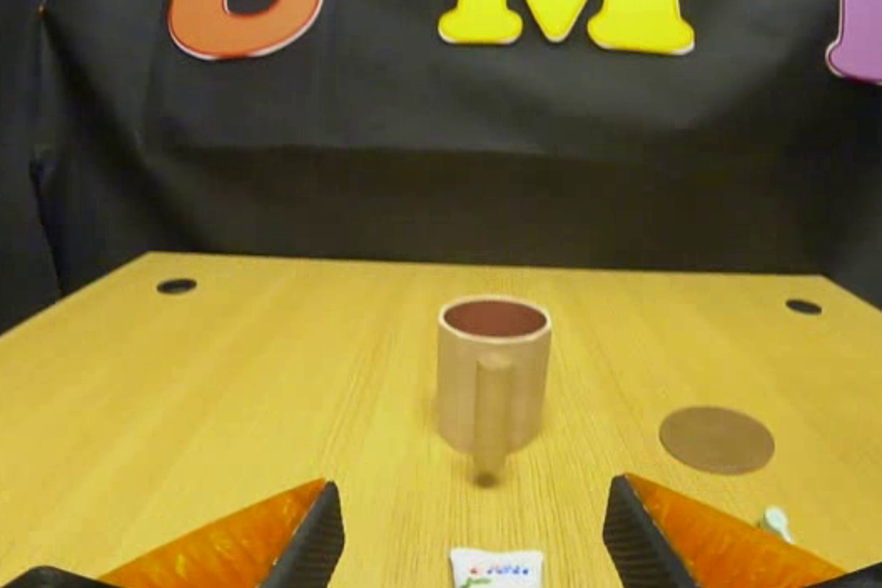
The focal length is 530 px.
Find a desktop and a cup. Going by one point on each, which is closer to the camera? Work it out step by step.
Desktop: at (132, 416), depth ≈ 32.8 cm
Cup: at (491, 375), depth ≈ 28.5 cm
Compare the depths: 28.5 < 32.8
Closer to the camera: cup
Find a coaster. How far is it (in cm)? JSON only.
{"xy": [717, 440], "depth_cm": 34.9}
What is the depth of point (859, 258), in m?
0.677
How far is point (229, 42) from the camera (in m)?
0.638
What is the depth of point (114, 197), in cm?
69.6
